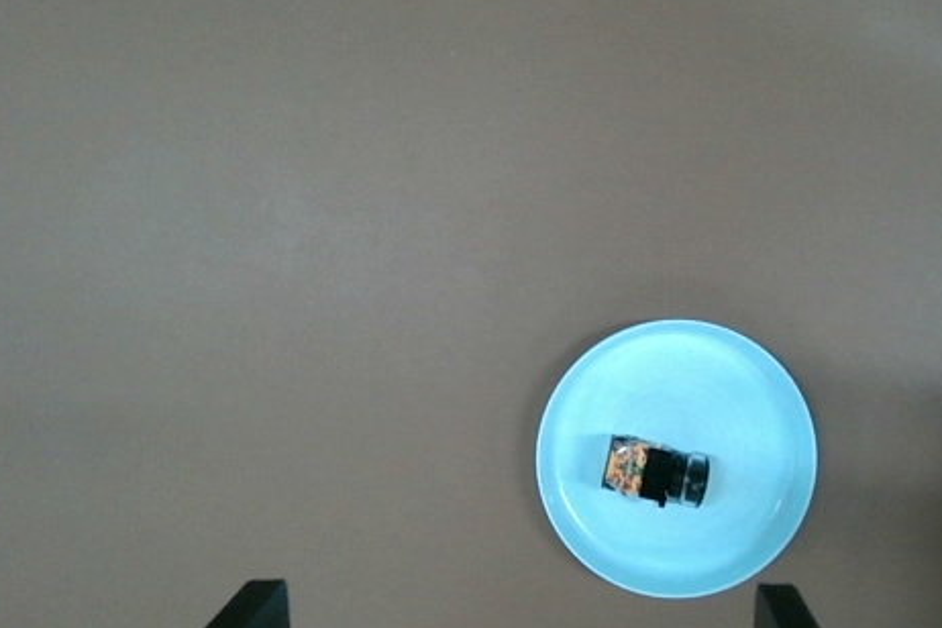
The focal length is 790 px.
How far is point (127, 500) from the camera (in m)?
0.542
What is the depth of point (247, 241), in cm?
53.8
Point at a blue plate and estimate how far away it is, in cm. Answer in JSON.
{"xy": [690, 386], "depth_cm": 53.8}
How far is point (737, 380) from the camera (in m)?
0.537
